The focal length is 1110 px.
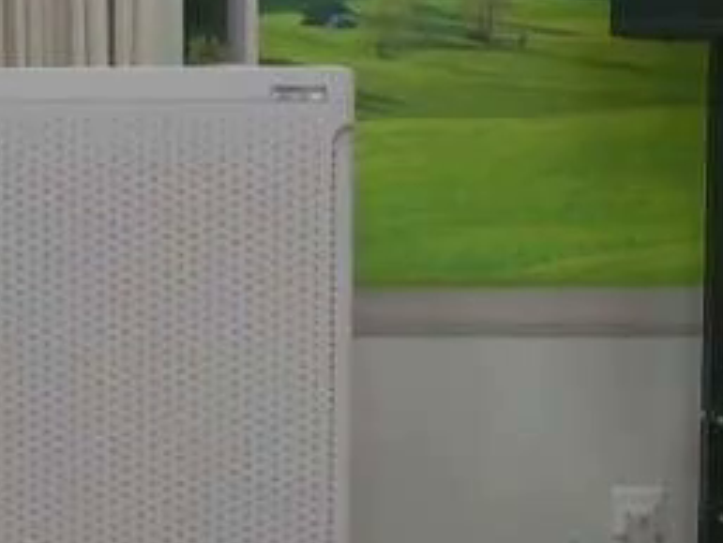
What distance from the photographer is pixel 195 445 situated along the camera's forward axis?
1378 mm

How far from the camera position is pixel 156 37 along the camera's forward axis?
176.2cm

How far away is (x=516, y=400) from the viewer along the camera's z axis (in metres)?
1.93

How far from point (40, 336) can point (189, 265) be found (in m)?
0.21

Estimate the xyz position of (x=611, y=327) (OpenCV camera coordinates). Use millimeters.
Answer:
(418, 98, 1933)

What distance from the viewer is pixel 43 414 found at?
1.37 meters

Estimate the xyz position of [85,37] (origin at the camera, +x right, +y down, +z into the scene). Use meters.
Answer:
(-0.438, -0.368, 1.730)

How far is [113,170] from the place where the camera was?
136.3 cm

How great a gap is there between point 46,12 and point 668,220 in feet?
3.54

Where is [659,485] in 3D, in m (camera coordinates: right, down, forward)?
(0.504, 0.368, 1.944)

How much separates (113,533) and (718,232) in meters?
1.04

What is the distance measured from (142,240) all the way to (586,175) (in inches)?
33.93

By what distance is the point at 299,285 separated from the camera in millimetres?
1379

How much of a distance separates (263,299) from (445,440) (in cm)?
66.5

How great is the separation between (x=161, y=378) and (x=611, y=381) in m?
0.88

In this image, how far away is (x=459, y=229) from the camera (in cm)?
191.9

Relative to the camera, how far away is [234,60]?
189.5 cm

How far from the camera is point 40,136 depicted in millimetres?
1357
